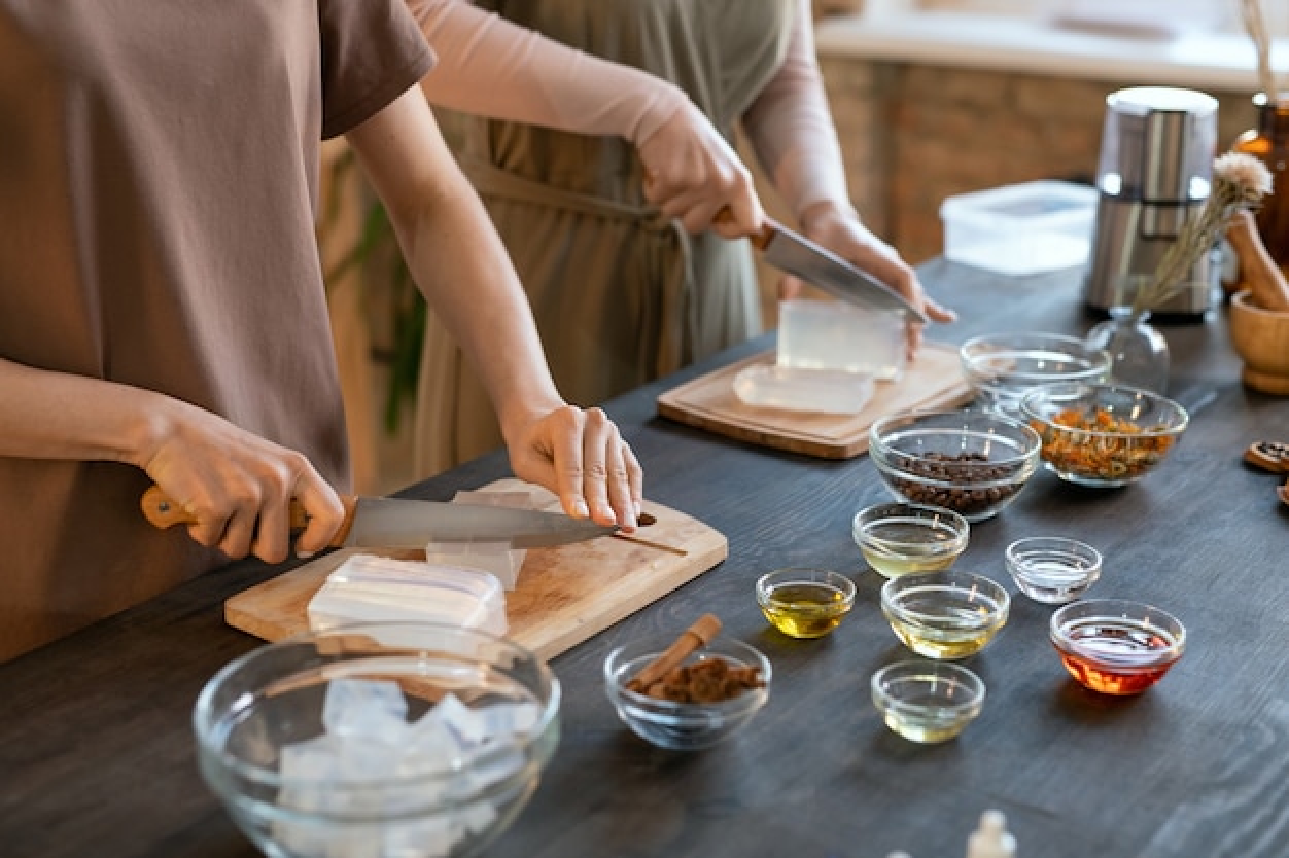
### Is the glass bowl at (954,459) out past 11 feet from the camera? Answer yes or no.
no

### For my depth test, please say which of the large glass bowl at (1102,431) and the bowl of cinnamon sticks at (686,686) is the farther object.
the large glass bowl

### In terms of depth, which comes first from the camera: the spot at pixel (38,143) or the metal coffee maker at (1152,194)?
the spot at pixel (38,143)

### what depth is the white soap block at (408,595) at
around 5.3 feet

### Looking at this photo, what's the depth of the spot at pixel (439,1)?
around 7.2 feet

### camera to the spot at pixel (818,206) distance pls
around 7.7 feet

### Depth to the spot at pixel (106,287), please.
around 5.6 feet

